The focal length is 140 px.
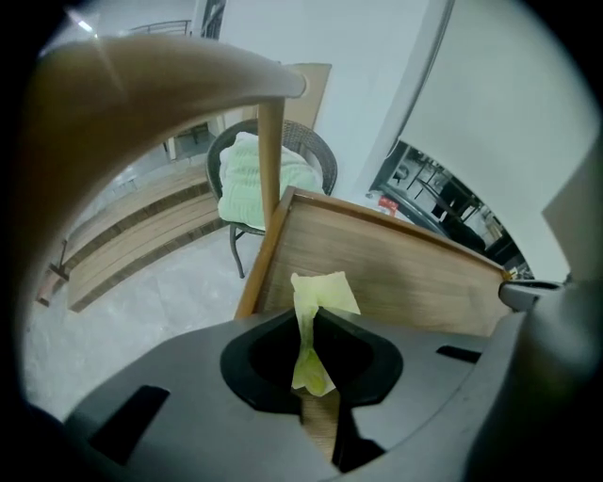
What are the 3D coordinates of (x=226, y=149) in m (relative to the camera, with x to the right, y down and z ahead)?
(-0.296, -0.345, 0.453)

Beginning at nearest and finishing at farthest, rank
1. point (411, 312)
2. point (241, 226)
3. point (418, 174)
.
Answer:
point (411, 312), point (241, 226), point (418, 174)

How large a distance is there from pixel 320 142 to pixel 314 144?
0.03m

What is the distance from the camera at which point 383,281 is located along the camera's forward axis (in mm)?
138

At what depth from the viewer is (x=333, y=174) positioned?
58.7 cm

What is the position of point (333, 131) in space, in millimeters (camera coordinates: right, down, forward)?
(142, -529, 593)

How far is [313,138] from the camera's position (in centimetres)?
60.3

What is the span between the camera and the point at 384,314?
119 millimetres

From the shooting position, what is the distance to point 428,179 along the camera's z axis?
52.85 inches

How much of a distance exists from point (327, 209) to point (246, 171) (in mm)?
393

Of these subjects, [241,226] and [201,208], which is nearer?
[241,226]

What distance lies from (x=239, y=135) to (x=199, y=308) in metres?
0.86

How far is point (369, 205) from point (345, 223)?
2.195ft

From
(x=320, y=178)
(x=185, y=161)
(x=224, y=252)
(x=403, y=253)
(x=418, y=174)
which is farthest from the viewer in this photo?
(x=418, y=174)

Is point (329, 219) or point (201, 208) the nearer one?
point (329, 219)

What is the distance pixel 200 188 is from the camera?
926 mm

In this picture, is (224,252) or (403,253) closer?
(403,253)

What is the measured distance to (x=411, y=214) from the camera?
74.9 centimetres

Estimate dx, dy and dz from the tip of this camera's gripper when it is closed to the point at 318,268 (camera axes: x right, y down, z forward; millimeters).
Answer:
(6, -25, 24)

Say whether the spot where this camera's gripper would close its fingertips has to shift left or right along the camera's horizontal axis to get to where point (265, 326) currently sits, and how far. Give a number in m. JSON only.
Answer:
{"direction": "left", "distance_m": 0.029}

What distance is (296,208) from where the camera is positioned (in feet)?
0.56

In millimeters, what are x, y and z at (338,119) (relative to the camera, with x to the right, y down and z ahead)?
(162, -561, 539)

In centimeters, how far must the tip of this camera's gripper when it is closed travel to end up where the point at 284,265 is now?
4.3

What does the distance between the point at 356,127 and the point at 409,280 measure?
64.9 centimetres

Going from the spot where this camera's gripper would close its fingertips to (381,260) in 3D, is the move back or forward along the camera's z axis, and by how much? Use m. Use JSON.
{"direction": "forward", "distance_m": 0.042}

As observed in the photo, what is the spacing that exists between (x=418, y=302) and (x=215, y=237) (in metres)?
1.03

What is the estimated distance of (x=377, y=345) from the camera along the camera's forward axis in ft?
0.16
